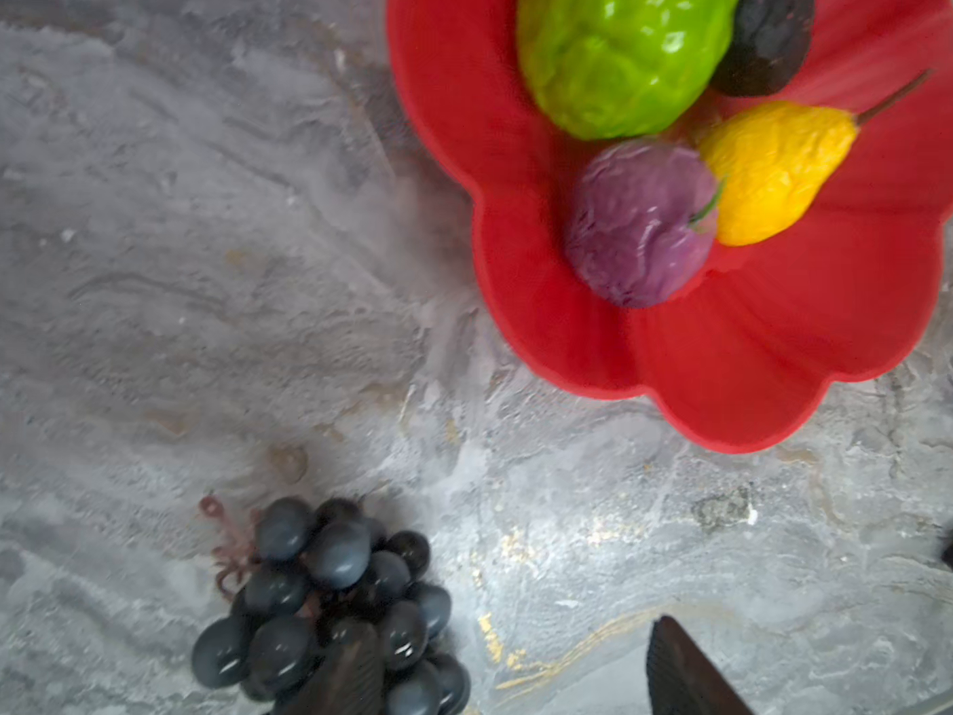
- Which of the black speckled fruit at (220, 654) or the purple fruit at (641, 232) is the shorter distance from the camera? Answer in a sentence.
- Measured from the camera, the closer of the black speckled fruit at (220, 654) and the purple fruit at (641, 232) is the black speckled fruit.
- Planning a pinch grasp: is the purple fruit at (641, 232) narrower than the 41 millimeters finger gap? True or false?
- false
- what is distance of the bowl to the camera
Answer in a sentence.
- The range from the camera to the bowl is 217 millimeters.
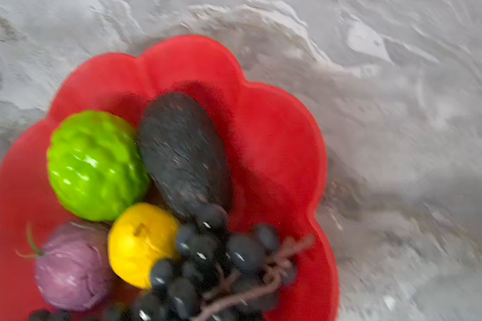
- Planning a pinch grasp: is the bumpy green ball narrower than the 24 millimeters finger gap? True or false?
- false
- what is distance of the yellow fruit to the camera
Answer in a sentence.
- The range from the camera to the yellow fruit is 221 millimeters.
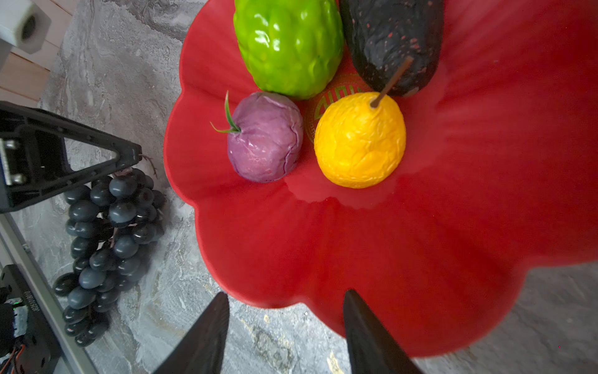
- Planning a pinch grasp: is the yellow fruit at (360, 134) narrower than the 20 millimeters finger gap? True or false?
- false
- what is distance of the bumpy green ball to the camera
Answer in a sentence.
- The range from the camera to the bumpy green ball is 112 millimeters.
